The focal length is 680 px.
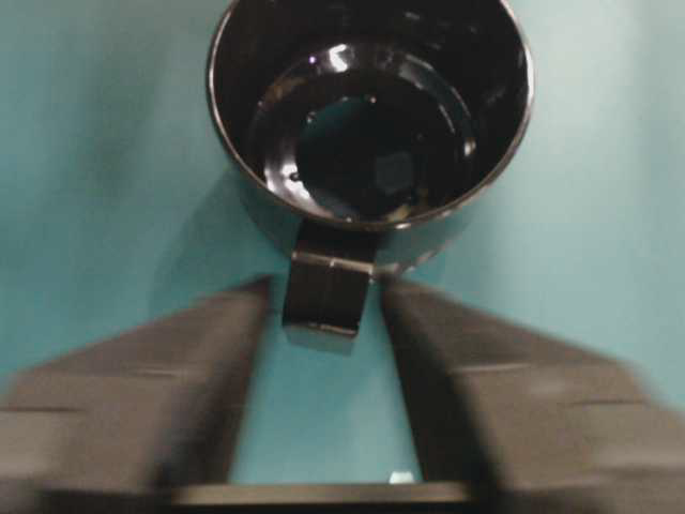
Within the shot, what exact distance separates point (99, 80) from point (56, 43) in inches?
0.81

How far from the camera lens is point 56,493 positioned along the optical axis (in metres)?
0.084

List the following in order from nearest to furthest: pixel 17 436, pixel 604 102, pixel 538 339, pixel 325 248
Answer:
1. pixel 17 436
2. pixel 538 339
3. pixel 325 248
4. pixel 604 102

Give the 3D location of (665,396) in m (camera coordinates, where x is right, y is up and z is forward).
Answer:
(0.093, -0.040, 0.189)

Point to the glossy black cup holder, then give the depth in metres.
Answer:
[369,112], 0.186 metres

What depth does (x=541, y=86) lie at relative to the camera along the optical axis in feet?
0.707

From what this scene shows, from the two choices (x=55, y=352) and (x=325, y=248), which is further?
(x=55, y=352)

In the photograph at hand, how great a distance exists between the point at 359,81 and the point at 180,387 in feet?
0.367

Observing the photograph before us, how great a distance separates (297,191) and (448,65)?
2.00 inches

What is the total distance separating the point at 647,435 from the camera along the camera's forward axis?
9.1 centimetres

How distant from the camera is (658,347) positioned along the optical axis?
19.3 cm

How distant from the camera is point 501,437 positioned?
0.311 feet

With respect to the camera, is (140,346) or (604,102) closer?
(140,346)

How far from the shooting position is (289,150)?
183 millimetres

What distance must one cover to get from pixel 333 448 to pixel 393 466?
17mm

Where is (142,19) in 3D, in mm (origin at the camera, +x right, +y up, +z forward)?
(-61, 76, 221)

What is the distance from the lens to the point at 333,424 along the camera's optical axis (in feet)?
0.611

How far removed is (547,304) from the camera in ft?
0.643
